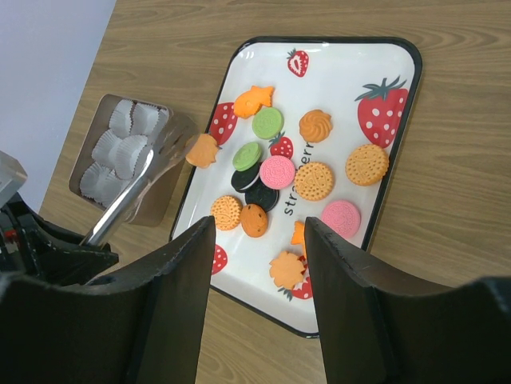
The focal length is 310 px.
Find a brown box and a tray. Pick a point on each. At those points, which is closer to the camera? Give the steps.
Brown box: pixel (149, 214), depth ≈ 46.7 cm
Tray: pixel (345, 64), depth ≈ 38.9 cm
Comparison: 38.9 < 46.7
Closer to the camera: tray
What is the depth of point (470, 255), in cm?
29.5
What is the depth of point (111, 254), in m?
0.35
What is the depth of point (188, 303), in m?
0.10
